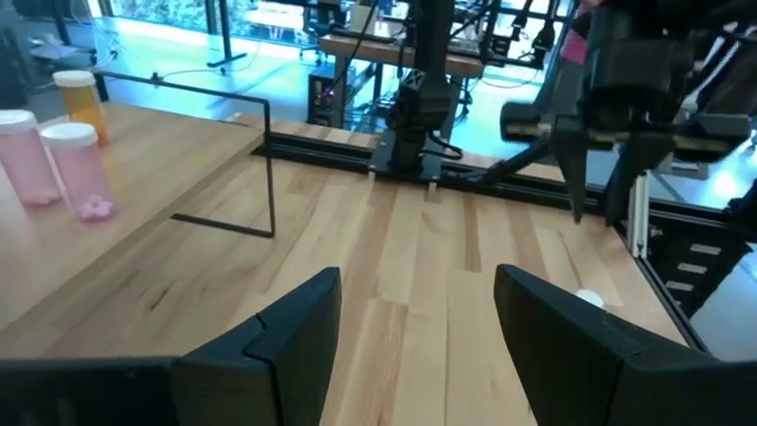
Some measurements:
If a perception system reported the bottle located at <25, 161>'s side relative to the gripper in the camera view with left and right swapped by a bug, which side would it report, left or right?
right
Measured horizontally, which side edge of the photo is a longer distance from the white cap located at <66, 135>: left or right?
right
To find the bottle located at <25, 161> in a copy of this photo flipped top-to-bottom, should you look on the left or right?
left
